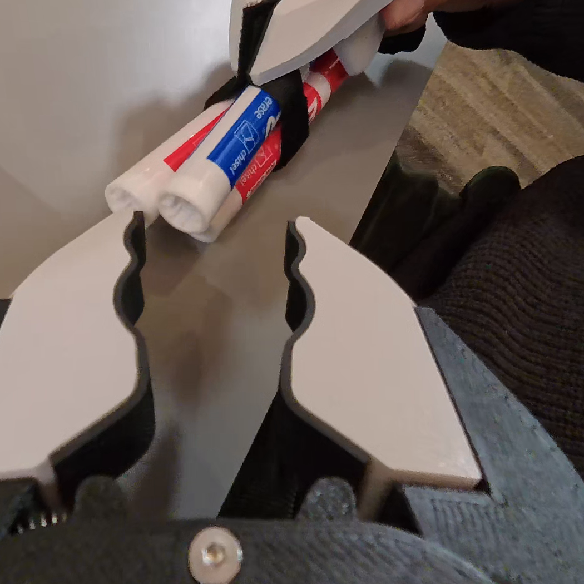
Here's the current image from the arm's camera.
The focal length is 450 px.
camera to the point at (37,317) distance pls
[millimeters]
82 millimeters.
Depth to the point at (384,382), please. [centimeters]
Roughly 8.1 centimeters.
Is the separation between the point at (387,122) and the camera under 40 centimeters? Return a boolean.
True
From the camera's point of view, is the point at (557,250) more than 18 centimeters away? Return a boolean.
True
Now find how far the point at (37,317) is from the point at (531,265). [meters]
0.242 meters or so.
